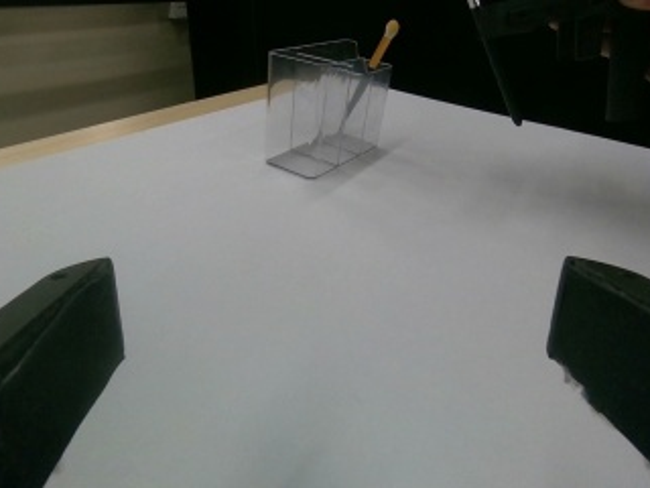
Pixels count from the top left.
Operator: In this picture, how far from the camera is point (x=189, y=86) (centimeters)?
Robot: Somewhere near 189 centimeters.
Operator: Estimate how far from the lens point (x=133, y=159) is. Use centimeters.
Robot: 40 centimeters or so.
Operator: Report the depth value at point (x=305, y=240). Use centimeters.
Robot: Somewhere near 32 centimeters.
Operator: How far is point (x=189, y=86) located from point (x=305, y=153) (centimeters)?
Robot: Around 171 centimeters, point to point.
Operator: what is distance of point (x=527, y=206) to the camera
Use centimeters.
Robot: Estimated at 40 centimeters.
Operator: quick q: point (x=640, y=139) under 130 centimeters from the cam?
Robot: yes
